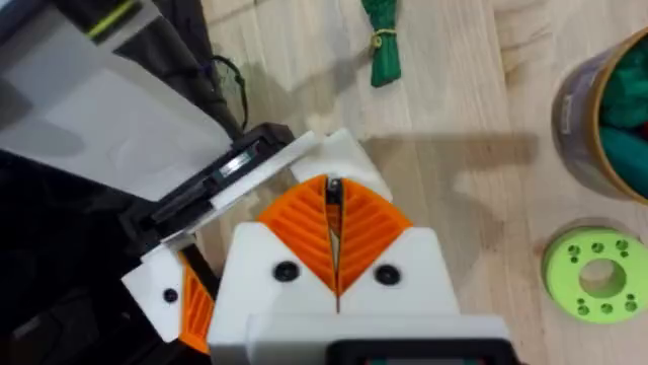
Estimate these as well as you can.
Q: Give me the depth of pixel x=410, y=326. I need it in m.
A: approximately 0.108 meters
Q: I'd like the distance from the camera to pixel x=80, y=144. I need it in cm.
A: approximately 15.6 centimeters
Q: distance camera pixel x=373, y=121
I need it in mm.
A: approximately 379 millimeters
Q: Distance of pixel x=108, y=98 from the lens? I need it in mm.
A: approximately 148 millimeters
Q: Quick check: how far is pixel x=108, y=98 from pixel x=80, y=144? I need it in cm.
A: approximately 2.6 centimeters
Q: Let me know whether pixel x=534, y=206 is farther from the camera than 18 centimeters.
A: yep
